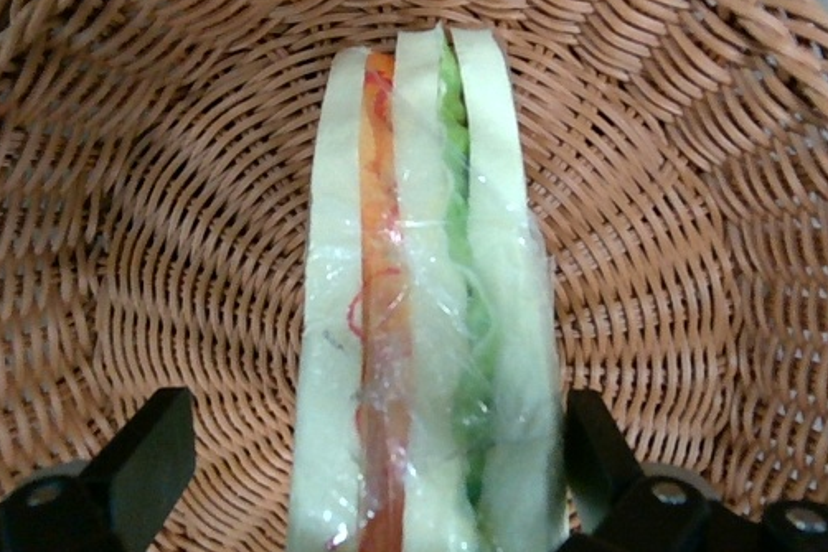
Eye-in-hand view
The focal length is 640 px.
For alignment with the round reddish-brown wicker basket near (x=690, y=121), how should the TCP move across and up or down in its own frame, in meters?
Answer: The sideways and vertical offset from the gripper's axis to the round reddish-brown wicker basket near (x=690, y=121) is 0.086 m to the right and 0.069 m up.
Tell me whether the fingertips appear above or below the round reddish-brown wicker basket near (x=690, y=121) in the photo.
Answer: In the photo, the fingertips are below the round reddish-brown wicker basket near (x=690, y=121).
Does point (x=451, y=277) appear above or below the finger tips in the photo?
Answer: In the photo, point (x=451, y=277) is above the finger tips.
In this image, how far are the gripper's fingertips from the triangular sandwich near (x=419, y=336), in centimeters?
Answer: The fingertips are 4.5 cm from the triangular sandwich near (x=419, y=336).
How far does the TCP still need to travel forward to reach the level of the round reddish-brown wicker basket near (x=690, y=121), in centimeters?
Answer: The round reddish-brown wicker basket near (x=690, y=121): 3.1 cm.
